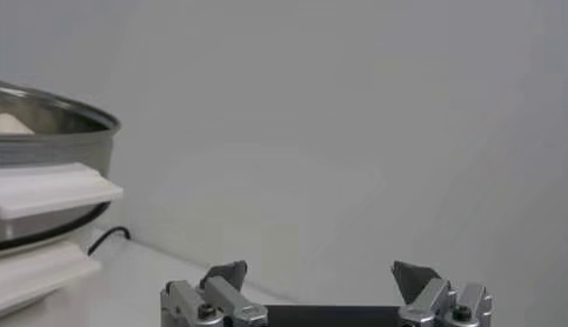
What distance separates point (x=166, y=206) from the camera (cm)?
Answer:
60.4
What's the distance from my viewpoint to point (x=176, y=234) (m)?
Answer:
0.600
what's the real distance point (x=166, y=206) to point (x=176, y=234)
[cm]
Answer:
4.7
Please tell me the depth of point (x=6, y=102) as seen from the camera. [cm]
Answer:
42.3
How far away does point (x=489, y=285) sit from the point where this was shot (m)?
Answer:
0.455
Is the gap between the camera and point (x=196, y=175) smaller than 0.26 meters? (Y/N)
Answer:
N
